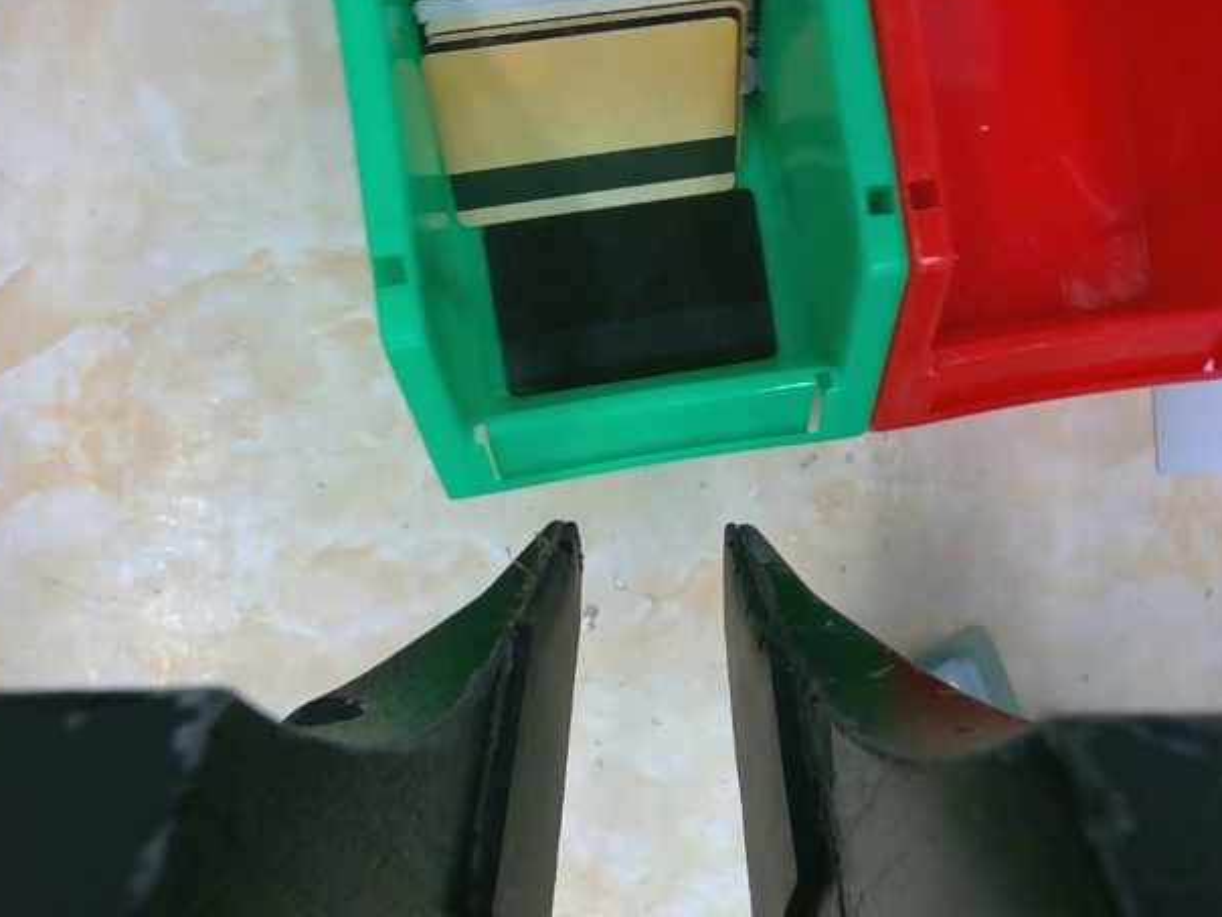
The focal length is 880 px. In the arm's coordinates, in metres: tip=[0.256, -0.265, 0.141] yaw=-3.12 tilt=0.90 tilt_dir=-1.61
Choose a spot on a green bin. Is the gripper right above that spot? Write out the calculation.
Green bin: pixel (506, 442)
Going straight down, the gripper lands at: (619, 503)
Error right in the picture: about -0.032 m
Error up in the picture: about 0.018 m
Picture right, in the arm's axes = (cos(yaw), sin(yaw)) = (cos(-3.12), sin(-3.12)) = (-1.000, -0.022)
Picture up, in the arm's axes = (-sin(yaw), cos(yaw)) = (0.022, -1.000)
Move = error right * picture right + error up * picture up = -0.032 * (-1.000, -0.022) + 0.018 * (0.022, -1.000) = (0.032, -0.017) m
New position = tip + move = (0.256, -0.265) + (0.032, -0.017) = (0.288, -0.282) m
Length of the move = sqrt(0.032^2 + (-0.017)^2) = 0.036 m
Lined up (within 0.02 m)? 0.036 >= 0.02, so no
